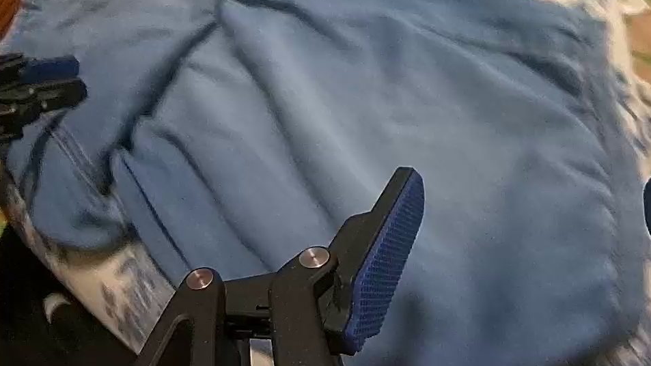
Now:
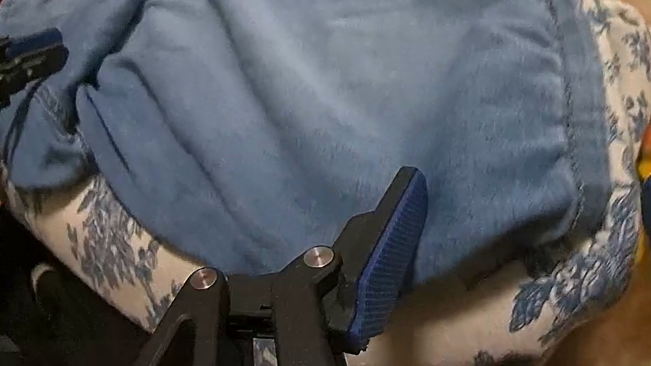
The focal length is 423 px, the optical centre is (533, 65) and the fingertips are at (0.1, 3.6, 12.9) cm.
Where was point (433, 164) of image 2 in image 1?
[500, 290]
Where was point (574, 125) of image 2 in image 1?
[621, 257]
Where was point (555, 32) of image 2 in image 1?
[606, 165]
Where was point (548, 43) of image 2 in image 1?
[600, 177]
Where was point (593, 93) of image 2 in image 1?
[638, 226]
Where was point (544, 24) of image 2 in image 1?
[596, 158]
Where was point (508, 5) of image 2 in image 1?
[563, 135]
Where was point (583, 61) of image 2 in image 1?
[632, 197]
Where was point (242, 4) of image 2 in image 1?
[292, 91]
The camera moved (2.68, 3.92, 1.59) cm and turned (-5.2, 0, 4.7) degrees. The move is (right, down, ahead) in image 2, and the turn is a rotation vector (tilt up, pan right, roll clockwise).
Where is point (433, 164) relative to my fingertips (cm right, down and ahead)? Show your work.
In image 1: (500, 290)
Lens distortion: noticeable, but triangulation still works here
With the camera's turn undone = (500, 290) rotated by (5.2, 0, -4.7) degrees = (518, 245)
Shift in x = 518 − 433 = 85 px
Pixels from centre = 518 − 533 = -15 px
Depth = (focal length × move right − pixels from centre × move ahead) / shift = (423 × 2.68 − (-15) × 1.59) / 85 = (1133.64 − (-23.85)) / 85 = 1157.49 / 85 = 13.6 cm
Right of the camera ≈ -3.3 cm
Down from the camera ≈ 3.3 cm
From the fingertips = (right, down, depth) − fingertips = (-3.3, 3.3, 13.6) − (0.1, 3.6, 12.9) = (-3.4, -0.3, 0.7) cm
Would closing now pinch that exact spot? maybe
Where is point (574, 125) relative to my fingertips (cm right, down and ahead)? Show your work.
In image 1: (621, 257)
Lens distortion: too large to triangulate
Depth ≈ 14.4 cm
Right of the camera = (x − centre x) × depth / focal length = (574 − 533) × 14.4 / 423 = 1.4 cm
Down from the camera = (y − centre y) × depth / focal length = (125 − 65) × 14.4 / 423 = 2.0 cm
From the fingertips = (right, down, depth) − fingertips = (1.4, 2.0, 14.4) − (0.1, 3.6, 12.9) = (1.3, -1.6, 1.5) cm
Would closing now pinch that exact spot? no
